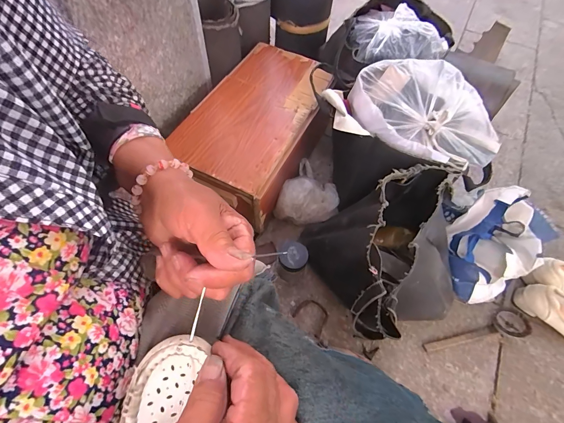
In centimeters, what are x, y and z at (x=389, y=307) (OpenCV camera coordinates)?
(16.8, 15.0, 47.8)

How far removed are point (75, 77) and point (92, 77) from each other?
0.043 ft

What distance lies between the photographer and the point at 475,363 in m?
0.638

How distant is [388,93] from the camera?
609 mm

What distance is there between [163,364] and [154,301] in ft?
0.182

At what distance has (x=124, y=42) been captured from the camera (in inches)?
20.88

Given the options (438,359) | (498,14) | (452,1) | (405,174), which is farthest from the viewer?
(452,1)

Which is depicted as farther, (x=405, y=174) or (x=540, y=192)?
(x=540, y=192)

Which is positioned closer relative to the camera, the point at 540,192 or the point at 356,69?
the point at 356,69

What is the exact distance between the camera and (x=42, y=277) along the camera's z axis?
16.9 cm

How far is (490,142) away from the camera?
0.625 m

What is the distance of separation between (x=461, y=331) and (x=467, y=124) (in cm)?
43.8

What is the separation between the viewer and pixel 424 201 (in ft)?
2.152

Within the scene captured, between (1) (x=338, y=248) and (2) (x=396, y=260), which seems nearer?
(1) (x=338, y=248)

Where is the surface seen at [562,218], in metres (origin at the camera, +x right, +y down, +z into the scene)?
(0.750, 0.018, 0.819)

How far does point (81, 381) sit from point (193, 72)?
0.684 m

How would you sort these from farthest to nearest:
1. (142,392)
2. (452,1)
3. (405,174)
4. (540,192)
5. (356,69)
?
(452,1) > (540,192) > (356,69) > (405,174) > (142,392)

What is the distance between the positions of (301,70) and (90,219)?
29.37 inches

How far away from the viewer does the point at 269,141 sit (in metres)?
0.668

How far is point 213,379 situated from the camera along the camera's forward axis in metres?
0.194

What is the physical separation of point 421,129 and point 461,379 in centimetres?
50.6

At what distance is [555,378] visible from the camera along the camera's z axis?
2.041 ft

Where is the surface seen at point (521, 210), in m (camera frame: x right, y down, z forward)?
(0.507, -0.001, 0.651)
